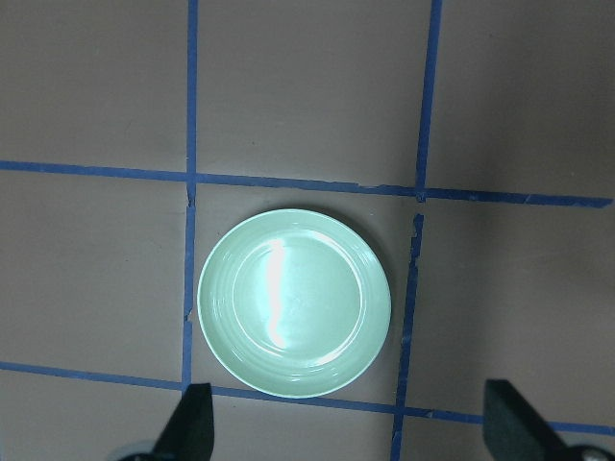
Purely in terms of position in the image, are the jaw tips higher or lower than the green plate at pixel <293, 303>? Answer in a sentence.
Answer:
In the image, the jaw tips appear lower than the green plate at pixel <293, 303>.
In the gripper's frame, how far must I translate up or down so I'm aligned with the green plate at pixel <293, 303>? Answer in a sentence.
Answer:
Move 0.054 m down.
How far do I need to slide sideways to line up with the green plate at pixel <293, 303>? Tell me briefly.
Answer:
0.031 m to the left, approximately.
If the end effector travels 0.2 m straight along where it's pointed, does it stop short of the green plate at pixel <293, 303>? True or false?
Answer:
True.
